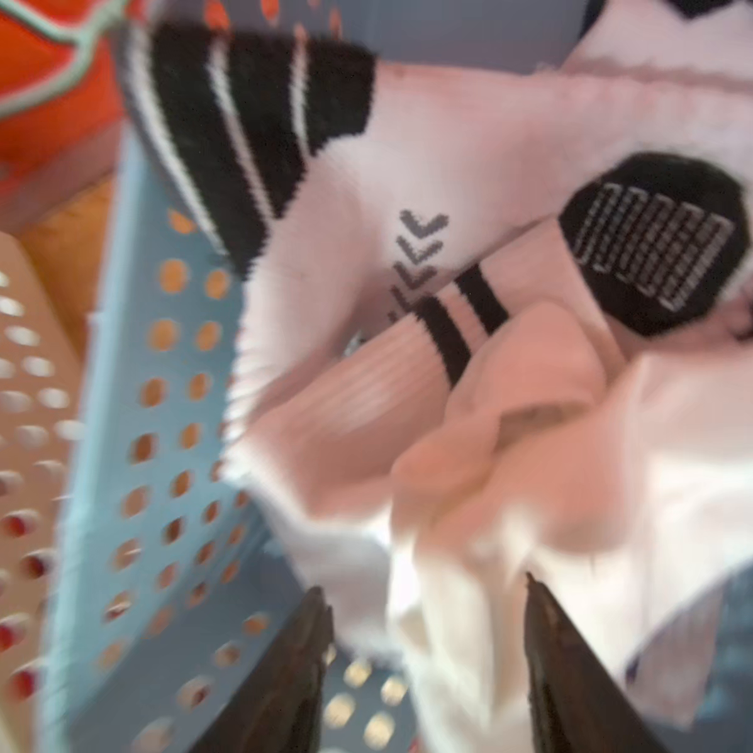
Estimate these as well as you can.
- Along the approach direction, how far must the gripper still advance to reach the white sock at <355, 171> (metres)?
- 0.045 m
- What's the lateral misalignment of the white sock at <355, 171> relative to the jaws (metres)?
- 0.018 m left
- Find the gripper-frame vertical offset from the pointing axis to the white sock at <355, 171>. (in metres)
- 0.082 m up
